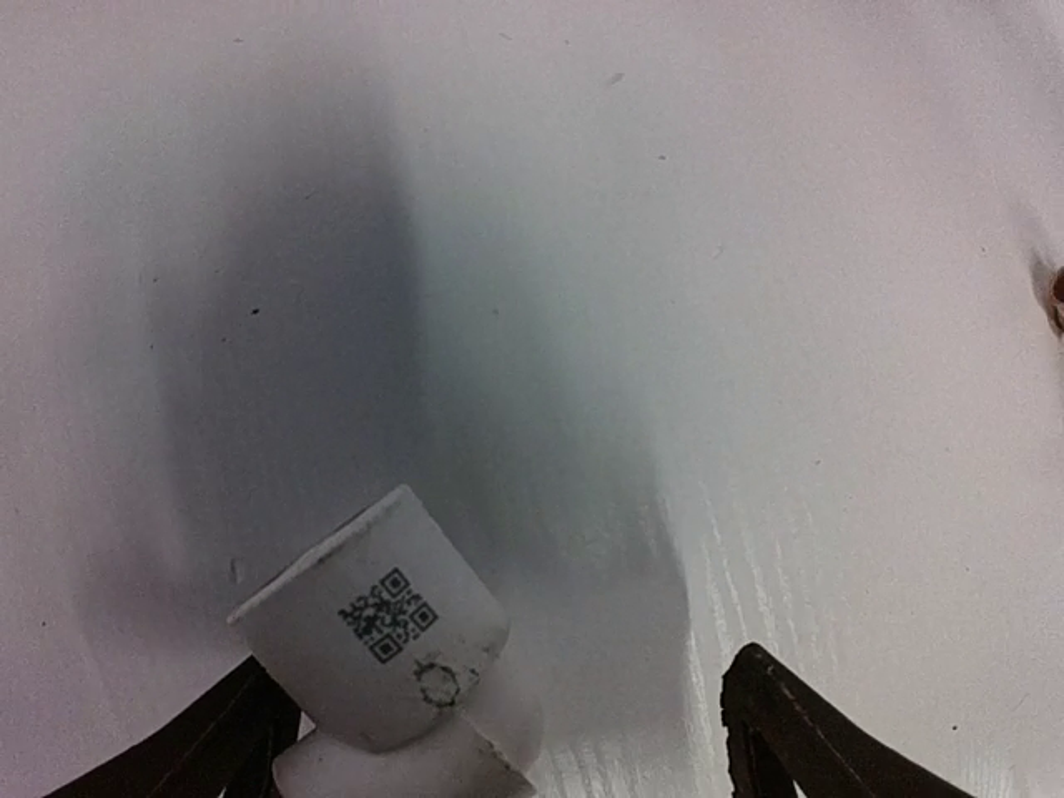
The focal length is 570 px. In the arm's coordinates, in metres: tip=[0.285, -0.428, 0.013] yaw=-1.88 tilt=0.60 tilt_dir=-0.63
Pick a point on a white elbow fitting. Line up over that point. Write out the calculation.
White elbow fitting: pixel (378, 630)
Going straight down, the gripper lands at: (507, 653)
Gap right in the image: about -0.023 m
Gap up in the image: about 0.017 m
Image right, in the arm's axes = (cos(yaw), sin(yaw)) = (cos(-1.88), sin(-1.88)) = (-0.304, -0.953)
Image up, in the arm's axes = (-sin(yaw), cos(yaw)) = (0.953, -0.304)
Move = gap right * image right + gap up * image up = -0.023 * (-0.304, -0.953) + 0.017 * (0.953, -0.304) = (0.023, 0.017) m
Target = tip + move = (0.285, -0.428) + (0.023, 0.017) = (0.308, -0.411) m
Length of the move = sqrt(0.023^2 + 0.017^2) = 0.029 m
Lined up to begin with (within 0.02 m)? 0.029 >= 0.02, so no
